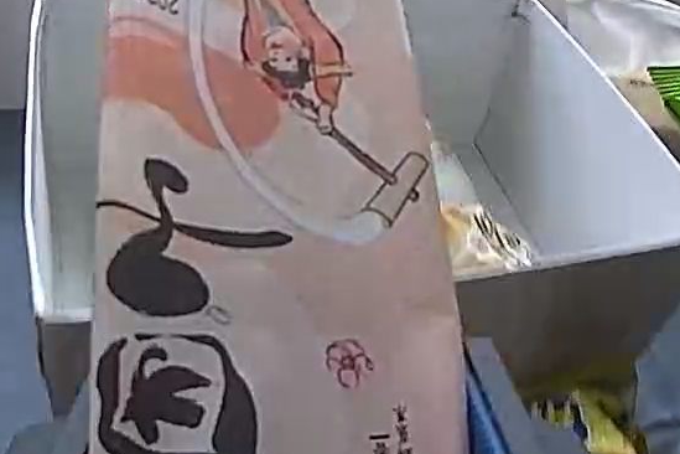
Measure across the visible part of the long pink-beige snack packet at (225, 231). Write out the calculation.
True size ≈ 4.7 cm
Opposite edges: (94, 235), (441, 225)
Apparent size = √((441 - 94)² + (235 - 225)²) = 347 px
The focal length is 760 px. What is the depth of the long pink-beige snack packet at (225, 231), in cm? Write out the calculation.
Depth = focal length × true size / apparent size = 760 × 4.7 / 347 = 10.3 cm
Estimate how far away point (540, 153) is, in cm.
43.9
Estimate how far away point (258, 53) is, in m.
0.11
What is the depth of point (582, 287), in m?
0.29
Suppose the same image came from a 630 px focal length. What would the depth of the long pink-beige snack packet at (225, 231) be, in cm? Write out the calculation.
Depth = focal length × true size / apparent size = 630 × 4.7 / 347 = 8.5 cm
